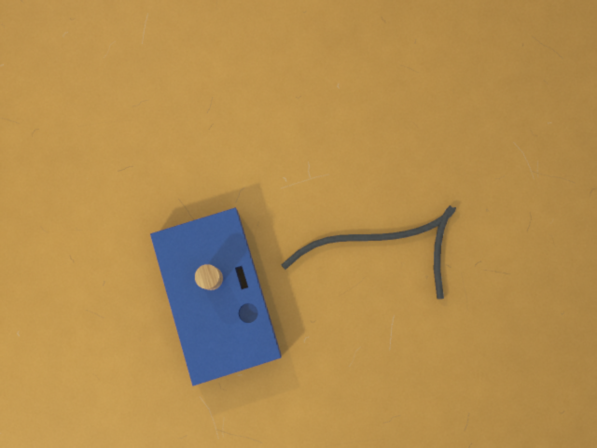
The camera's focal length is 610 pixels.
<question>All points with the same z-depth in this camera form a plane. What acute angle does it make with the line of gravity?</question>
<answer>Around 82°.</answer>
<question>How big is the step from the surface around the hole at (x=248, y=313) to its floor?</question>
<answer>Around 8 millimeters.</answer>
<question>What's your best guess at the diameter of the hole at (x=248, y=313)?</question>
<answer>Around 17 millimeters.</answer>
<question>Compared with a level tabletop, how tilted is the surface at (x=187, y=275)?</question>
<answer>Around 0°.</answer>
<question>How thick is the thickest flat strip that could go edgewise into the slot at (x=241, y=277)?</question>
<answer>Around 6 millimeters.</answer>
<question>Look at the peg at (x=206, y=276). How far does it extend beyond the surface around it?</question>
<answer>Around 25 millimeters.</answer>
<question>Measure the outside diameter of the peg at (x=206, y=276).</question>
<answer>Around 20 millimeters.</answer>
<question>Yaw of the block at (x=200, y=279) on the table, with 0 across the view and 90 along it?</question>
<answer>Around 73°.</answer>
